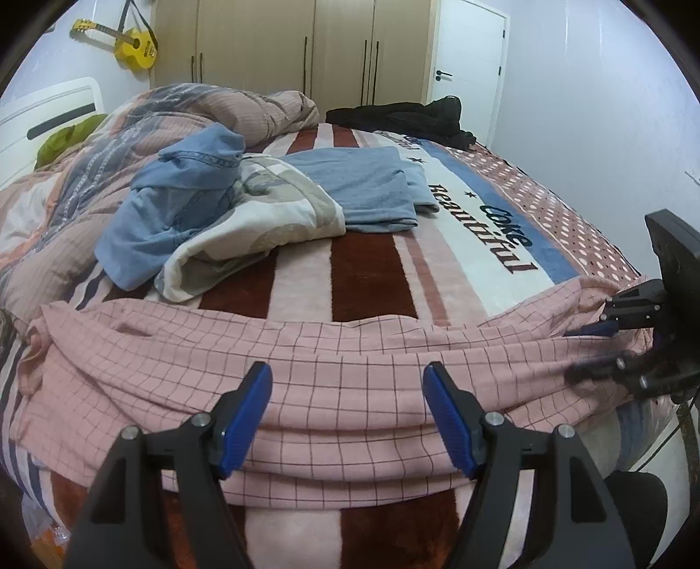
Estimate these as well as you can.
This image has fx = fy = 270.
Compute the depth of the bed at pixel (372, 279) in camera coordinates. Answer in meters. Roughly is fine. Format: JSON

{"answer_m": 0.27}

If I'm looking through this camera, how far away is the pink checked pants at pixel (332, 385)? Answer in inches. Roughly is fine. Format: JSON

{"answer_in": 6}

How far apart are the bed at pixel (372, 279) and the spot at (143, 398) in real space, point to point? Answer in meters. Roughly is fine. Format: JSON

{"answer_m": 0.23}

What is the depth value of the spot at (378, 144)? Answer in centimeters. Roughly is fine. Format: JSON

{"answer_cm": 74}

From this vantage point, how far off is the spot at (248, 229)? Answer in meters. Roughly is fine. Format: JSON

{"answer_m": 0.24}

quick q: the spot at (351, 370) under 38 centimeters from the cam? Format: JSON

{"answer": true}

